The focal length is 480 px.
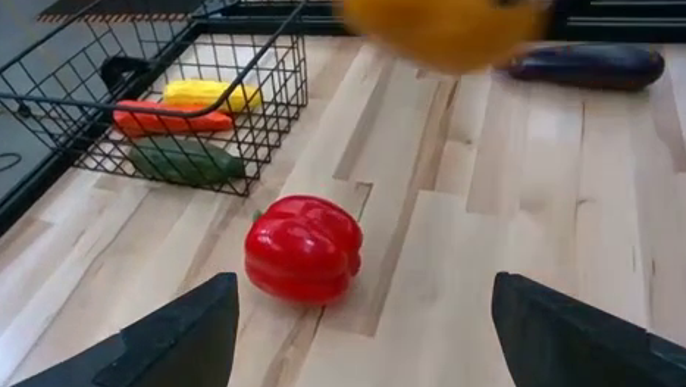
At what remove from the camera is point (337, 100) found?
0.568 m

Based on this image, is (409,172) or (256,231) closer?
(256,231)

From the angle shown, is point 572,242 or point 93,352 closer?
point 93,352

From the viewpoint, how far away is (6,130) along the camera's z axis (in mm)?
2375

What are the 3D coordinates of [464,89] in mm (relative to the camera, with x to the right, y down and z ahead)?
(138, -118, 550)

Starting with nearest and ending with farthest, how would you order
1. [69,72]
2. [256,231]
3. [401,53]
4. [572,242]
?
[401,53] < [256,231] < [572,242] < [69,72]

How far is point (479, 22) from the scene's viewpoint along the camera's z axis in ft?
0.649

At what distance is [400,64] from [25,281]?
47.6cm

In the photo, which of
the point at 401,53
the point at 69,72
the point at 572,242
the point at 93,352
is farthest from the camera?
the point at 69,72

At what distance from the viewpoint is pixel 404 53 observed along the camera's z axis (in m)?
0.209

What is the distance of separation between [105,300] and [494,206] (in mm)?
348

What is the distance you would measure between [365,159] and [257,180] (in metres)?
0.111

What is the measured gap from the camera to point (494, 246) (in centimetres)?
39.0

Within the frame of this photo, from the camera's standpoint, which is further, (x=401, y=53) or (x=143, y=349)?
(x=401, y=53)

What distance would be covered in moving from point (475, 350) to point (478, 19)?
8.86 inches

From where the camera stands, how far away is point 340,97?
56.9 cm

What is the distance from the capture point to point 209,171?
47.7 cm

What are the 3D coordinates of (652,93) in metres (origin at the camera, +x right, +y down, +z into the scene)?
(0.317, -0.102, 0.500)

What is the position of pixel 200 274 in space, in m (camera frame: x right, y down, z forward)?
(-0.124, 0.070, 0.408)

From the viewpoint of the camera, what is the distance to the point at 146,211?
47.4 centimetres

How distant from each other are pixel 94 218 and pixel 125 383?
0.477 meters

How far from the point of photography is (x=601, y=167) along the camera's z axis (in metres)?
0.436

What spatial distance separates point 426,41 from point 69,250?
40.7cm
